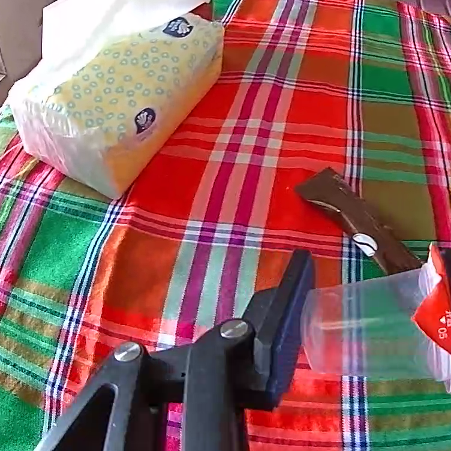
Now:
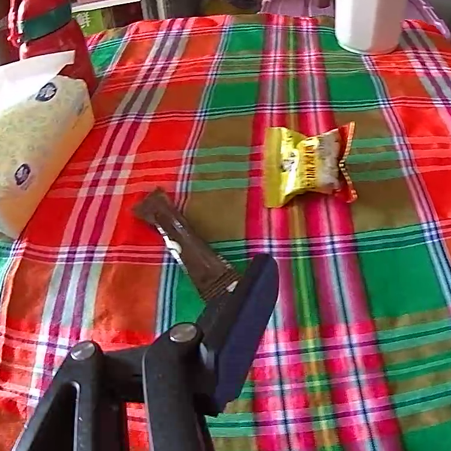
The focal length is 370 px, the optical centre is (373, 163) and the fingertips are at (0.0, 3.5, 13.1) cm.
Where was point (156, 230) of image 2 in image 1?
[337, 219]
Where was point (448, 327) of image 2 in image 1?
out of view
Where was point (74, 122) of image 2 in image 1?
[206, 70]
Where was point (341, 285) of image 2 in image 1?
out of view
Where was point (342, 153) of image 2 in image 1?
out of view
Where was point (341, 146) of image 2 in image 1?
out of view
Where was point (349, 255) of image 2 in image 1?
out of view
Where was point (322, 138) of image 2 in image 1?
out of view
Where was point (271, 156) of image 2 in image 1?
out of view
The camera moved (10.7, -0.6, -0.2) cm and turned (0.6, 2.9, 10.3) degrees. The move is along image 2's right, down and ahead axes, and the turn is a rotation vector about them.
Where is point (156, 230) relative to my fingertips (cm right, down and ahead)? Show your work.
In image 1: (337, 219)
Lens distortion: too large to triangulate
Depth by eye ≈ 19.9 cm
Right of the camera ≈ -13.5 cm
Down from the camera ≈ 4.2 cm
Offset = (right, down, depth) − fingertips = (-13.5, 4.2, 19.9) − (0.0, 3.5, 13.1) = (-13.5, 0.7, 6.8) cm
Between the fingers? no
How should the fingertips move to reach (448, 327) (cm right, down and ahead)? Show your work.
In image 1: out of view, so can't triangulate
Depth by eye ≈ 17.9 cm
Right of the camera ≈ 4.0 cm
Down from the camera ≈ 8.7 cm
Offset = (right, down, depth) − fingertips = (4.0, 8.7, 17.9) − (0.0, 3.5, 13.1) = (4.0, 5.2, 4.8) cm
Between the fingers? no
